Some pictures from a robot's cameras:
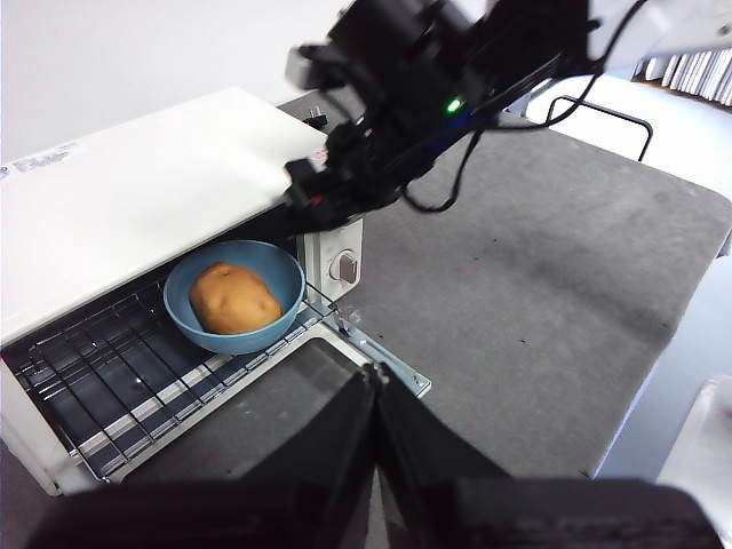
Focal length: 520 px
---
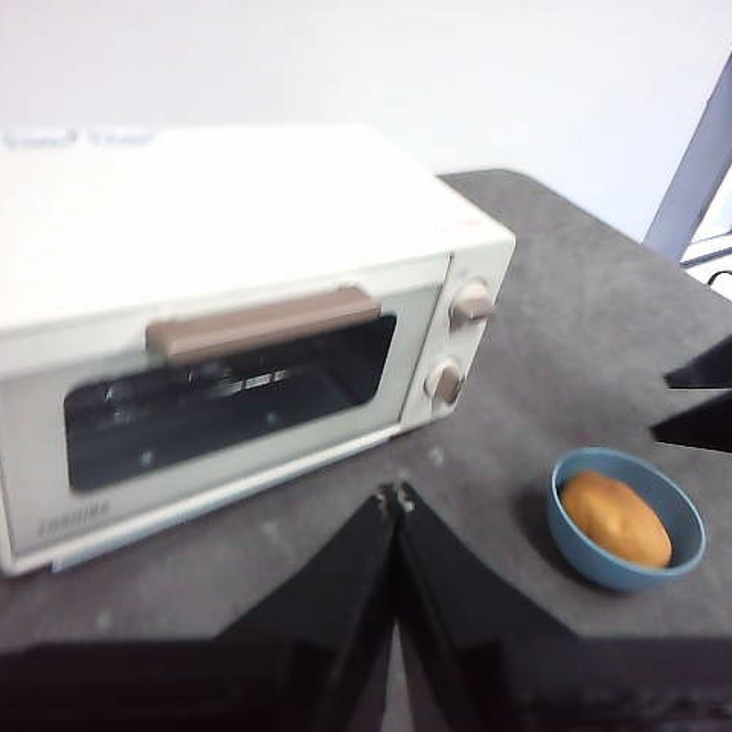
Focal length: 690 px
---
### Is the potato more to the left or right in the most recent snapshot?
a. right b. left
a

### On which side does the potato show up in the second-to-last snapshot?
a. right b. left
b

